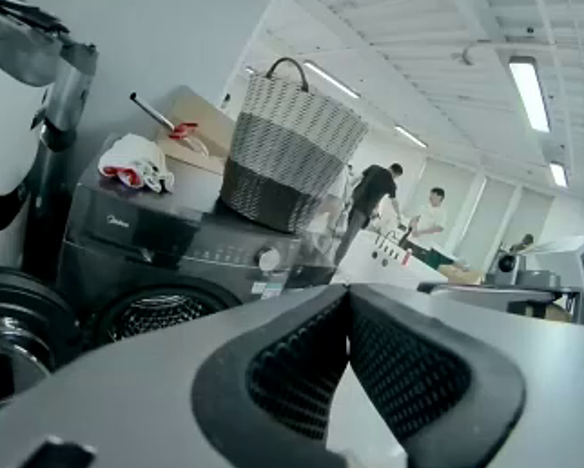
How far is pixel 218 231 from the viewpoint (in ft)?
2.210

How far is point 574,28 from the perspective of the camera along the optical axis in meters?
0.837

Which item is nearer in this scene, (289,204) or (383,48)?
(289,204)

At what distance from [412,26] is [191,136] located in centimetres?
221.0

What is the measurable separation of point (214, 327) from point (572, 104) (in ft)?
10.662

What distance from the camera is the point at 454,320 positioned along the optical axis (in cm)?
7.3

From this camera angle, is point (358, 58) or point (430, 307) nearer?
point (430, 307)

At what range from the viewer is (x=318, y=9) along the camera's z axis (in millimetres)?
2163

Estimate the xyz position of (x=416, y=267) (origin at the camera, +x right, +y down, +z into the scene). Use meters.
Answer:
(1.527, 0.479, 3.300)

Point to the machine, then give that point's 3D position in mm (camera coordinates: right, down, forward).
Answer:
(165, 243), at (-286, 31, 629)

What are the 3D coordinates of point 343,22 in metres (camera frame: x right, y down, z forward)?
(0.508, -2.290, 2.359)

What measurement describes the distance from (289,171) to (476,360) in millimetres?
736

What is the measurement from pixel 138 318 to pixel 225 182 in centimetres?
45.0

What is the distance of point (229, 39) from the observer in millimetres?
1596

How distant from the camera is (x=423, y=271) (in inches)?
128.36

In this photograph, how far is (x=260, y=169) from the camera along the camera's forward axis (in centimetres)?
76.3

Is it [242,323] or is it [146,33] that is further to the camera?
[146,33]

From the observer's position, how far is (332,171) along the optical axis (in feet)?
2.640
